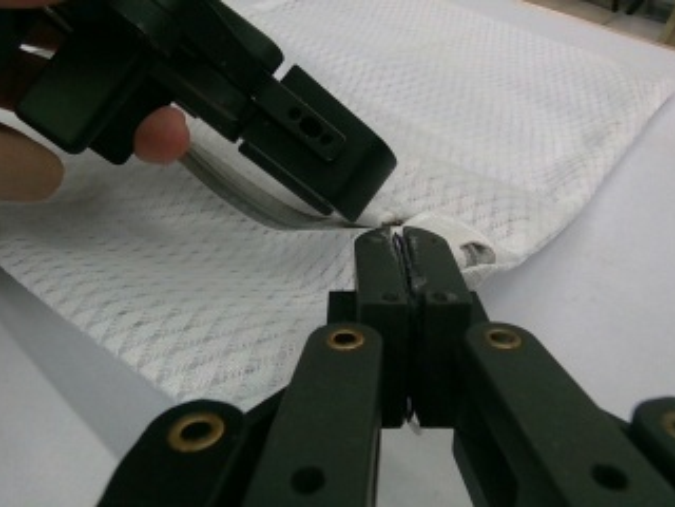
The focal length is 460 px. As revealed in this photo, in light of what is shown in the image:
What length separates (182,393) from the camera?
0.11 m

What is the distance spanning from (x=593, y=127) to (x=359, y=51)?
162 mm

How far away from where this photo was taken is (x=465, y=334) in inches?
2.83

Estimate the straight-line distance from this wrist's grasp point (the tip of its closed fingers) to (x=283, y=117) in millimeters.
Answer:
50

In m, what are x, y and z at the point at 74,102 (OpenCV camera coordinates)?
(-0.062, -0.036, 0.112)

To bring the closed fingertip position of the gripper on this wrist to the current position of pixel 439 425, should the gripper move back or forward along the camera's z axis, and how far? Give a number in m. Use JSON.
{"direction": "back", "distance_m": 0.033}

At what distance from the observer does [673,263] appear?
0.589 ft

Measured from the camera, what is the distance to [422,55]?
0.32 metres

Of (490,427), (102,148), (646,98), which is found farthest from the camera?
(646,98)

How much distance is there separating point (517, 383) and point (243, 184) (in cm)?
15.3

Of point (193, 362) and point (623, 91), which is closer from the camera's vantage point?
point (193, 362)

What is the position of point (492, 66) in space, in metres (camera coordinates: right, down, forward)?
(0.107, -0.129, 0.307)

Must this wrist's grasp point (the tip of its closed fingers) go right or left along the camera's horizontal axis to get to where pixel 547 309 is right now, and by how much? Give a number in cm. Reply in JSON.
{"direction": "right", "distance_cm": 5.9}

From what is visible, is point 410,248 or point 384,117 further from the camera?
point 384,117

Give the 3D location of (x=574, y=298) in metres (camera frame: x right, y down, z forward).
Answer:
(0.089, 0.017, 0.166)

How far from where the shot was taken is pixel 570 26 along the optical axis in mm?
381

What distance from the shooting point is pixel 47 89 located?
0.11 m

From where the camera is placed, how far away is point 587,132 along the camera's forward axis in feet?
0.82

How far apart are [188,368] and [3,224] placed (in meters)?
0.11

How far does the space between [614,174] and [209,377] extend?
0.22m

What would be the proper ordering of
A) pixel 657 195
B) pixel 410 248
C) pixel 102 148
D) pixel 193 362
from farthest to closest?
pixel 657 195, pixel 102 148, pixel 193 362, pixel 410 248

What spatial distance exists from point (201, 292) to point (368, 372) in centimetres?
10.0

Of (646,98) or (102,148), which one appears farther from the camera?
(646,98)

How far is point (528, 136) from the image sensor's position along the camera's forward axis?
24.4cm

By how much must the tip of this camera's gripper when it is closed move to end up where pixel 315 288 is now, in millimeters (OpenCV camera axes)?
(-25, 6, 52)

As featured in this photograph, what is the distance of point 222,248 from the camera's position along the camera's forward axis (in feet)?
0.58

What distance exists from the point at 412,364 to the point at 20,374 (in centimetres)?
12.6
